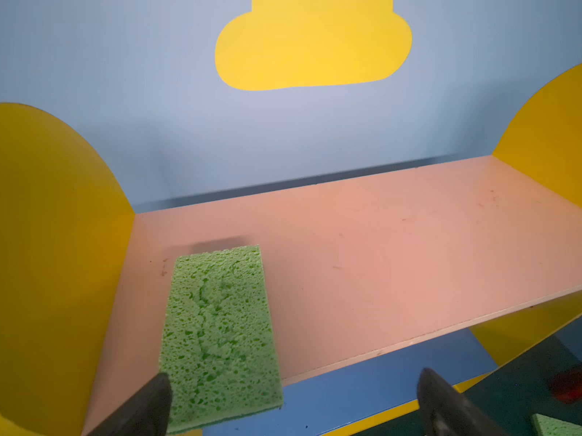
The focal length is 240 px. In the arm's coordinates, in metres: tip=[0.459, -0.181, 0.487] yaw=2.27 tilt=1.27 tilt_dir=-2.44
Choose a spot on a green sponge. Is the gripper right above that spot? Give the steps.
Green sponge: at (219, 362)
Going straight down, the gripper lands at: (289, 428)
Gap right in the picture ≈ -0.042 m
Gap up in the picture ≈ 0.028 m
Picture right, in the arm's axes = (cos(yaw), sin(yaw)) = (cos(2.27), sin(2.27)) = (-0.644, 0.765)
Picture up, in the arm's axes = (-sin(yaw), cos(yaw)) = (-0.765, -0.644)
Move = gap right · picture right + gap up · picture up = -0.042 · (-0.644, 0.765) + 0.028 · (-0.765, -0.644) = (0.006, -0.050) m
Goal = tip + move = (0.459, -0.181) + (0.006, -0.050) = (0.465, -0.231) m
Length of the move = √(0.006² + (-0.050)²) = 0.050 m
Lined up (within 0.02 m)? 0.050 ≥ 0.02, so no
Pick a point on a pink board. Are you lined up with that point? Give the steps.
Pink board: at (401, 256)
Going straight down, the gripper lands at: (289, 428)
Gap right in the picture ≈ 0.104 m
Gap up in the picture ≈ 0.123 m
Picture right, in the arm's axes = (cos(yaw), sin(yaw)) = (cos(2.27), sin(2.27)) = (-0.644, 0.765)
Picture up, in the arm's axes = (-sin(yaw), cos(yaw)) = (-0.765, -0.644)
Move = gap right · picture right + gap up · picture up = 0.104 · (-0.644, 0.765) + 0.123 · (-0.765, -0.644) = (-0.161, 0.000) m
Goal = tip + move = (0.459, -0.181) + (-0.161, 0.000) = (0.298, -0.181) m
Length of the move = √((-0.161)² + 0.000²) = 0.161 m
Lined up (within 0.02 m)? 0.161 ≥ 0.02, so no
